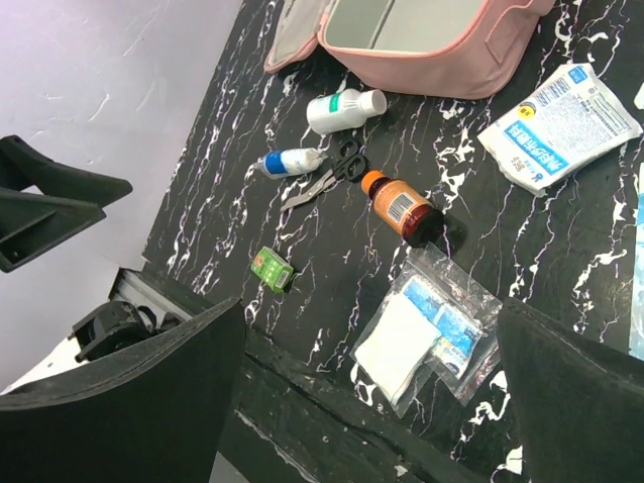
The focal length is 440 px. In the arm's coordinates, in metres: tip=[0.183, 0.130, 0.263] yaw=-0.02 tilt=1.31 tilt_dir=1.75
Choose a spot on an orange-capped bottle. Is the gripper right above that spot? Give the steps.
Orange-capped bottle: pixel (406, 211)
Where the gripper would land: (560, 362)
Error right in the picture ~ -0.106 m
Error up in the picture ~ 0.144 m
Picture right, in the arm's axes = (cos(yaw), sin(yaw)) = (cos(-0.02), sin(-0.02)) = (1.000, -0.020)
Picture up, in the arm's axes = (-sin(yaw), cos(yaw)) = (0.020, 1.000)
Move = error right * picture right + error up * picture up = -0.106 * (1.000, -0.020) + 0.144 * (0.020, 1.000) = (-0.103, 0.146) m
Goal = tip + move = (0.183, 0.130) + (-0.103, 0.146) = (0.080, 0.276) m
Distance to move = sqrt((-0.103)**2 + 0.146**2) = 0.179 m
Lined up (within 0.02 m)? 0.179 >= 0.02, so no
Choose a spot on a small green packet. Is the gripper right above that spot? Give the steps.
Small green packet: pixel (270, 267)
Where the gripper would land: (560, 362)
Error right in the picture ~ -0.325 m
Error up in the picture ~ 0.140 m
Picture right, in the arm's axes = (cos(yaw), sin(yaw)) = (cos(-0.02), sin(-0.02)) = (1.000, -0.020)
Picture up, in the arm's axes = (-sin(yaw), cos(yaw)) = (0.020, 1.000)
Move = error right * picture right + error up * picture up = -0.325 * (1.000, -0.020) + 0.140 * (0.020, 1.000) = (-0.322, 0.147) m
Goal = tip + move = (0.183, 0.130) + (-0.322, 0.147) = (-0.139, 0.277) m
Distance to move = sqrt((-0.322)**2 + 0.147**2) = 0.354 m
Lined up (within 0.02 m)? 0.354 >= 0.02, so no
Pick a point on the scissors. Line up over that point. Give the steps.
Scissors: pixel (349, 167)
Where the gripper would land: (560, 362)
Error right in the picture ~ -0.211 m
Error up in the picture ~ 0.251 m
Picture right, in the arm's axes = (cos(yaw), sin(yaw)) = (cos(-0.02), sin(-0.02)) = (1.000, -0.020)
Picture up, in the arm's axes = (-sin(yaw), cos(yaw)) = (0.020, 1.000)
Move = error right * picture right + error up * picture up = -0.211 * (1.000, -0.020) + 0.251 * (0.020, 1.000) = (-0.206, 0.255) m
Goal = tip + move = (0.183, 0.130) + (-0.206, 0.255) = (-0.023, 0.385) m
Distance to move = sqrt((-0.206)**2 + 0.255**2) = 0.328 m
Lined up before moving (within 0.02 m)? 0.328 >= 0.02, so no
